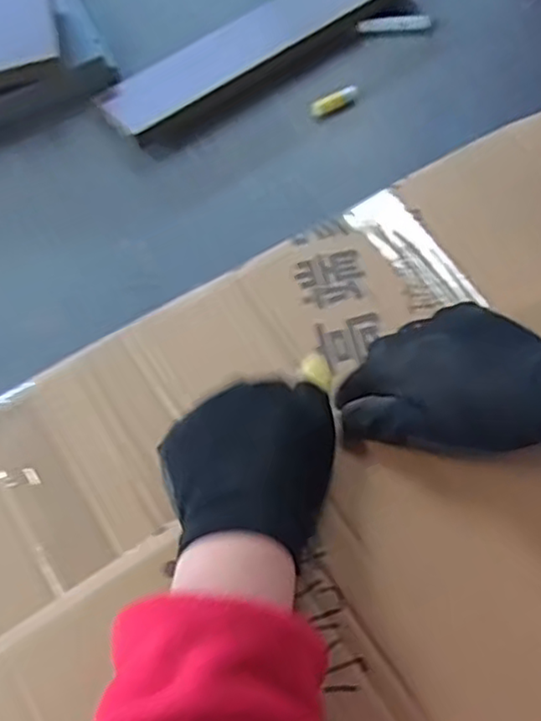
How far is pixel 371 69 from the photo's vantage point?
801 millimetres

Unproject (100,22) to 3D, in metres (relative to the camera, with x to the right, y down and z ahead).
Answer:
(-0.192, -0.384, 0.883)

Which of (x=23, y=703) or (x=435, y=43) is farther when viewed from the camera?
(x=435, y=43)

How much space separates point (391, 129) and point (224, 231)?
0.22m

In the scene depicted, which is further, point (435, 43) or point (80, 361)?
point (435, 43)

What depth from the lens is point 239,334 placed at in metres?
0.50

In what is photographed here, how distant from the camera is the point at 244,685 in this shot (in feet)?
0.80

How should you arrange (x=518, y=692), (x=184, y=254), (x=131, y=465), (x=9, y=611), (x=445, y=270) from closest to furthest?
(x=518, y=692) < (x=9, y=611) < (x=131, y=465) < (x=445, y=270) < (x=184, y=254)

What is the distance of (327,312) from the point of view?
50.0 centimetres

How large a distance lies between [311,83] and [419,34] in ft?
0.49

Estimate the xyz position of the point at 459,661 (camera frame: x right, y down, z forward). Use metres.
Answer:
(0.097, 0.155, 0.311)

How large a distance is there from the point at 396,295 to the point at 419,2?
511 mm

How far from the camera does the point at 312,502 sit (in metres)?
0.36

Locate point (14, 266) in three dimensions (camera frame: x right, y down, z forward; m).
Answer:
(-0.258, -0.089, 0.741)

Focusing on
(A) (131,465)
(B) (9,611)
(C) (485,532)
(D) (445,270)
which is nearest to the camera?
(C) (485,532)

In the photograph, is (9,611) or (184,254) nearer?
(9,611)

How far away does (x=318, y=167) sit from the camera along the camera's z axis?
0.74 m

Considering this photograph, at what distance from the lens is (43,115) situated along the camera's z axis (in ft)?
2.62

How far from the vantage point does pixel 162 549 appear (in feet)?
1.18

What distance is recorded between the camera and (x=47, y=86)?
0.80 m

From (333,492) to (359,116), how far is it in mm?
530

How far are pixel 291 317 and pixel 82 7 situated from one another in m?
0.56

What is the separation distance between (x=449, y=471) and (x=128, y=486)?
0.716ft
